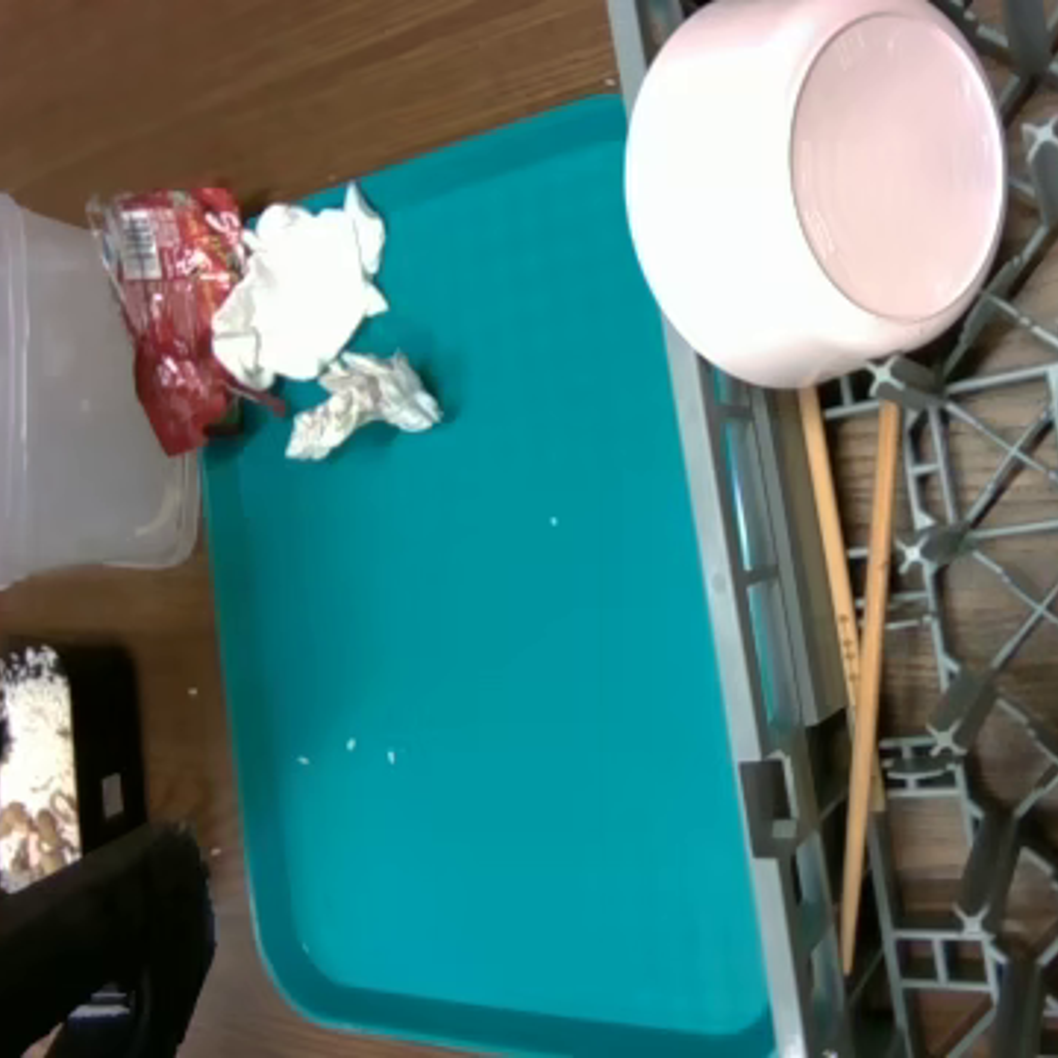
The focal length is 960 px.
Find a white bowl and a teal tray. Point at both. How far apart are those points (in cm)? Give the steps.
White bowl: at (815, 130), depth ≈ 24.0 cm
Teal tray: at (501, 886), depth ≈ 44.5 cm
Offset across the image ≈ 29.2 cm
Depth offset = 44.5 − 24.0 = 20.5 cm
Distance = √(offset across the image² + depth offset²) = √(29.2² + 20.5²) = 35.7 cm
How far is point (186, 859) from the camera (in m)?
0.091
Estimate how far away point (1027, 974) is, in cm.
31.1
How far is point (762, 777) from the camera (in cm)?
28.5
